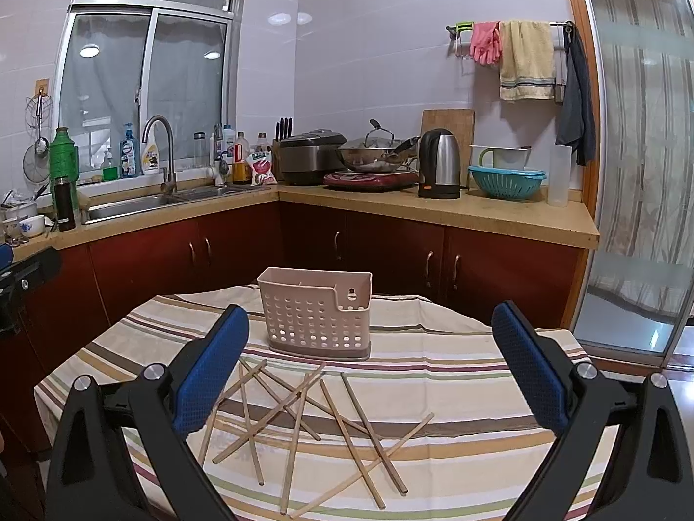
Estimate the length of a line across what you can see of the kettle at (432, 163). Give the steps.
True size ≈ 14.1 cm
Opposite edges: (418, 163), (460, 163)
Size in pixels = 460 - 418 = 42 px
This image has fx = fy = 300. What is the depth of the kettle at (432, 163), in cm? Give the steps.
Depth = focal length * true size / size in pixels = 300 * 14.1 / 42 = 100.7 cm
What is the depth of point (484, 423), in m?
0.328
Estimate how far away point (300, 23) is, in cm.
172.1
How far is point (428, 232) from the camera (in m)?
0.832
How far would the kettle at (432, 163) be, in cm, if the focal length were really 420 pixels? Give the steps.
Depth = focal length * true size / size in pixels = 420 * 14.1 / 42 = 141.0 cm
